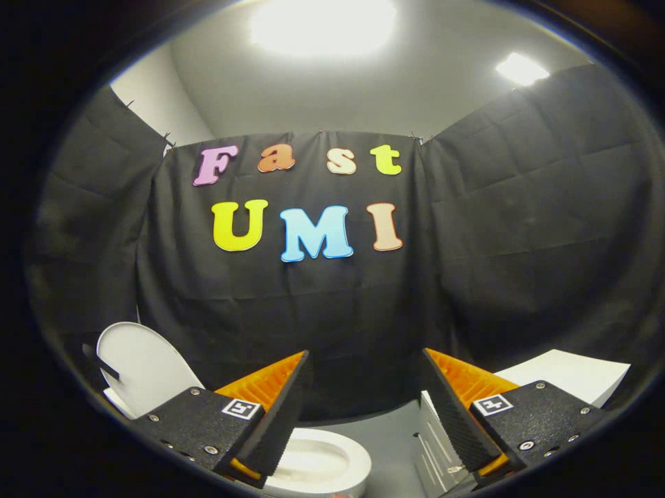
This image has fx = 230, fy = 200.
From where the picture was taken, the spot at column 399, row 139 is about 149.7 cm away.
Relative to the camera, the black cloth wall seen at column 349, row 310 sits at a depth of 107.9 cm.
A string stretched from the spot at column 415, row 339 to the spot at column 399, row 139 would measure 160.4 cm.
Looking through the camera, the spot at column 267, row 175 is about 127.9 cm away.
Looking through the camera, the spot at column 327, row 288 is about 109.5 cm away.
The spot at column 246, row 124 and the spot at column 213, row 165 differ in depth, and the closer of them is the spot at column 213, row 165.
The spot at column 415, row 339 lies at roughly 110.7 cm from the camera.
The distance from the camera to the spot at column 407, row 414 is 94.9 cm.
